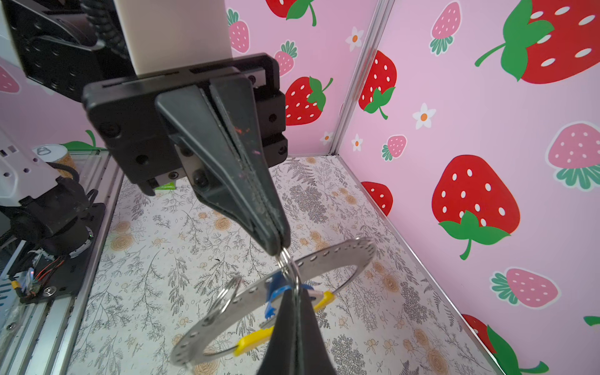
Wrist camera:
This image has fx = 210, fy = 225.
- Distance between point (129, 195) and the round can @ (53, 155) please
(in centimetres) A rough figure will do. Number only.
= 18
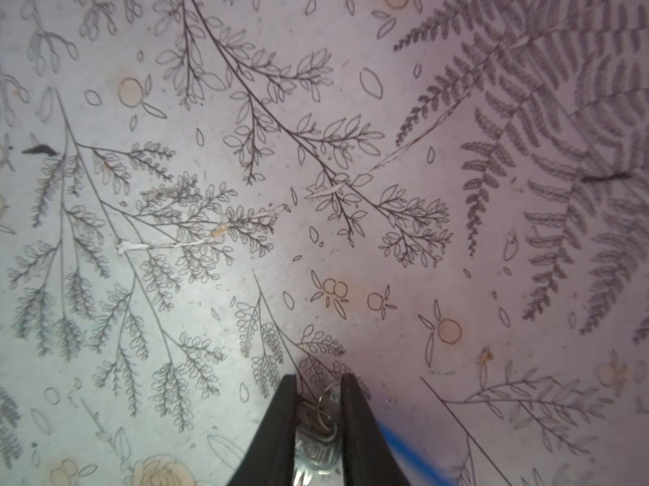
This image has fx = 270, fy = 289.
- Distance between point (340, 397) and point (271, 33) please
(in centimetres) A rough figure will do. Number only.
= 12
